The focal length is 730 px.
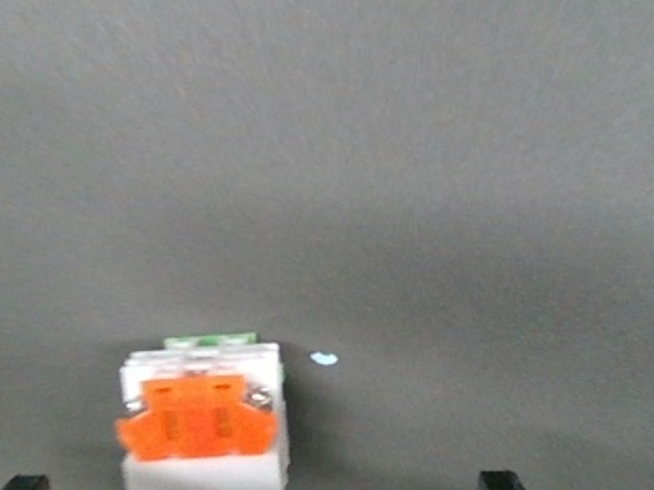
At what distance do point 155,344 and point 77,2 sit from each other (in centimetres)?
8.8

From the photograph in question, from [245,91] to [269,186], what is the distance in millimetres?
24

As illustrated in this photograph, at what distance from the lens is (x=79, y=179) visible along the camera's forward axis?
18.3 centimetres

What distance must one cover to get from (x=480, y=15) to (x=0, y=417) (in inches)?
6.45

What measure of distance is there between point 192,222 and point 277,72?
43 mm

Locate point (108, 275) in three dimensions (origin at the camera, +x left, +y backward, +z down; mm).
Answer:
(57, -189, 8)

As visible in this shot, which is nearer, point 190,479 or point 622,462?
point 190,479

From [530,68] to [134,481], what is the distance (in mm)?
137

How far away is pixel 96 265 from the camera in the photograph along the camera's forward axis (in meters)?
0.188

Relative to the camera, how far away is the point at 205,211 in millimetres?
185

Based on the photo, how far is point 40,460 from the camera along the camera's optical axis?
201 millimetres

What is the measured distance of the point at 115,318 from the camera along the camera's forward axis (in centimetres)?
19.1

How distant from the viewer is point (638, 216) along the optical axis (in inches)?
7.29

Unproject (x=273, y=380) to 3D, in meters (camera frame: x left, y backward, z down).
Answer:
(0.013, -0.175, 0.032)

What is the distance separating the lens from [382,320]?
0.191 meters

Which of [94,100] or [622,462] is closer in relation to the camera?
[94,100]

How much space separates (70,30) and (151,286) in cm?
6.6

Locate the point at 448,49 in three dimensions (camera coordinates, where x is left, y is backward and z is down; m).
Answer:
(-0.029, -0.176, -0.047)

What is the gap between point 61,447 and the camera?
20.0 centimetres

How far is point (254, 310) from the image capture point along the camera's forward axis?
0.626 feet
